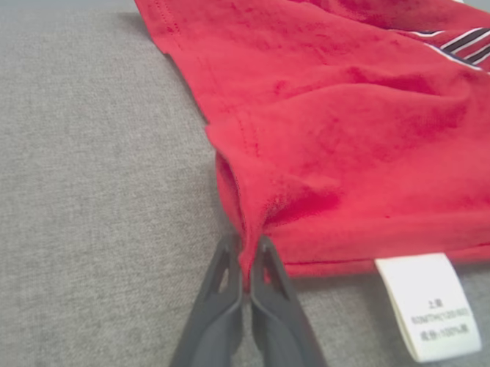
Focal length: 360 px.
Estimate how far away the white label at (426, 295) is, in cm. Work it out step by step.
Actual size: about 3.1 cm
Endpoints: (412, 256), (449, 357)
Apparent size = sqrt((449 - 412)^2 + (357 - 256)^2) = 108 px
Distance = focal length * actual size / apparent size = 360 * 3.1 / 108 = 10.3 cm
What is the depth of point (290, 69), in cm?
20.1
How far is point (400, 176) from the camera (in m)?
0.149
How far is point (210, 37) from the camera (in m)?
0.218
